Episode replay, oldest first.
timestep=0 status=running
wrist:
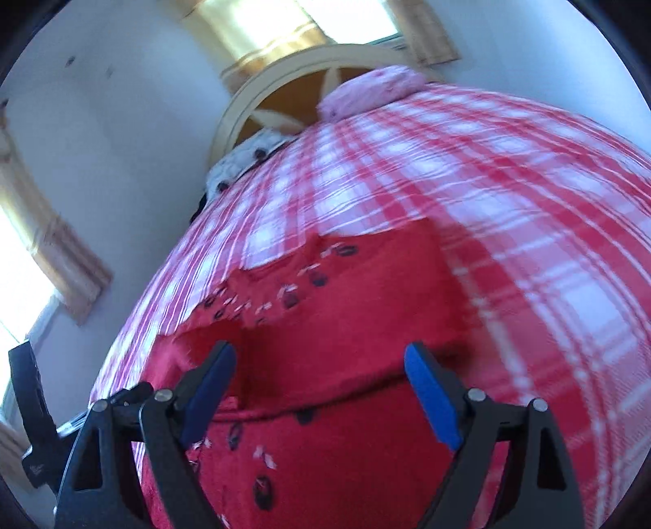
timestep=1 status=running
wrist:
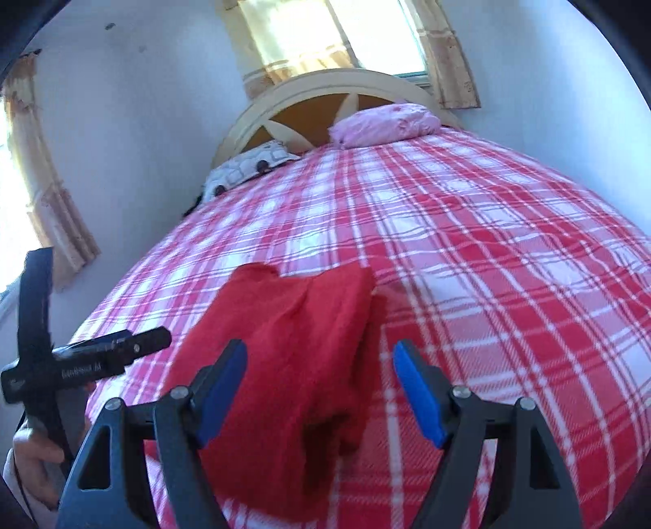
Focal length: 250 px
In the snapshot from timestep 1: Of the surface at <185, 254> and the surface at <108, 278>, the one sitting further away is the surface at <108, 278>.
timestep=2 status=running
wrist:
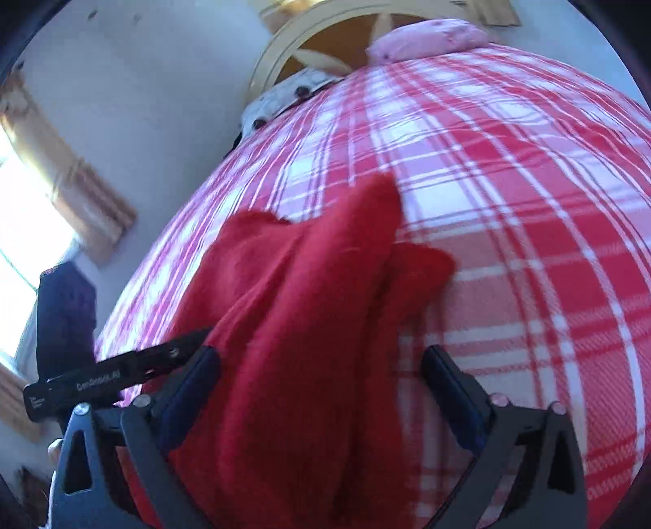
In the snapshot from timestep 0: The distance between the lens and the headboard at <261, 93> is 132.3 cm.
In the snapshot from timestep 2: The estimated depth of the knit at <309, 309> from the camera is 10.6 cm.
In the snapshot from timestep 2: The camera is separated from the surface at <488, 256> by 11.1 cm.
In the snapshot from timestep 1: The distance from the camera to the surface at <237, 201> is 91.2 cm.
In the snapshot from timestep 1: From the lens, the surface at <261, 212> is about 65.4 cm away.
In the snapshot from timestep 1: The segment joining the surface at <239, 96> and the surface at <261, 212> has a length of 141.6 cm.
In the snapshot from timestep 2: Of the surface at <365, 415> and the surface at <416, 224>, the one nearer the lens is the surface at <365, 415>.
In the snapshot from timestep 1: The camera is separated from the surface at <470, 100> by 103.1 cm.
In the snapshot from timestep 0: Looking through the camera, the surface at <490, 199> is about 21.4 cm away.
